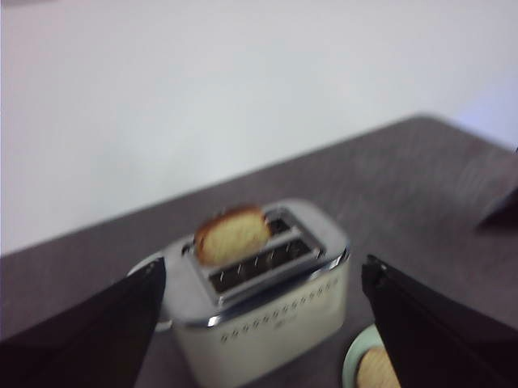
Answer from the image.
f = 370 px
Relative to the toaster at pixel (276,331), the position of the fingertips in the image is higher.
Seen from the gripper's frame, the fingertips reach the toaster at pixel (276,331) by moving 1 cm to the right, 26 cm down and 27 cm forward.
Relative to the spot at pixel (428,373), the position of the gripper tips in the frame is higher.
